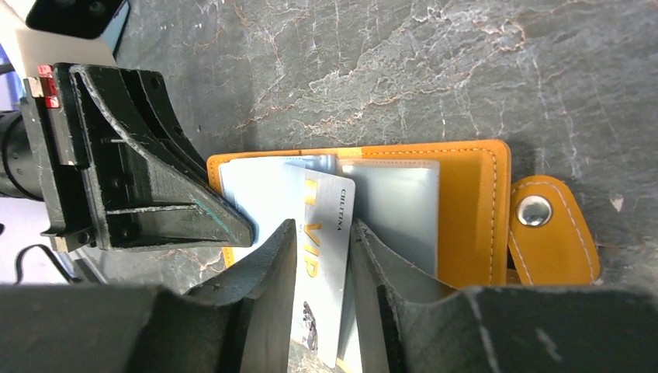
At what distance from the camera does point (65, 175) appear? I need it in centimeters.
17
Say whether point (545, 287) is located less than 7.2 cm from the camera that shot this.
yep
Could you estimate how far point (342, 275) is from the camera? I need it in centimeters.
15
Find the distance between point (230, 277) and the camera. I need it in centimeters.
8
Where along the depth axis is point (363, 163), counting from the camera? I need it in centimeters.
14
How far back from the lens is point (209, 40)? I need it in centimeters.
23
